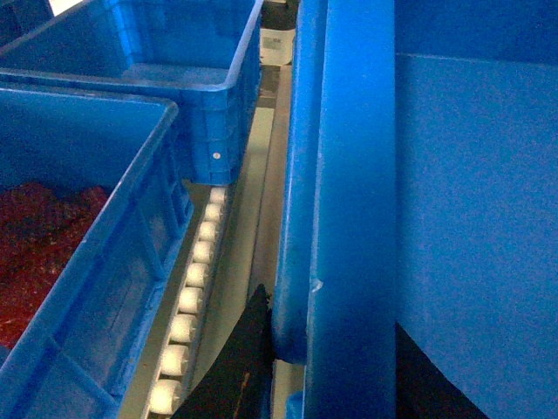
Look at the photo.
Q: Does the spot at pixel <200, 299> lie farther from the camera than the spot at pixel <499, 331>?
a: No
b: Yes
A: b
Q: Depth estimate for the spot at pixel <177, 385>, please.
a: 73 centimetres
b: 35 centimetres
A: b
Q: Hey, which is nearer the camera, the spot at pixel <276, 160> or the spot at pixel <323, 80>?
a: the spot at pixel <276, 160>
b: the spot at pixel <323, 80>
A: b
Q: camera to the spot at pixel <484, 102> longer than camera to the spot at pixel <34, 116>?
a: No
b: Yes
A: a
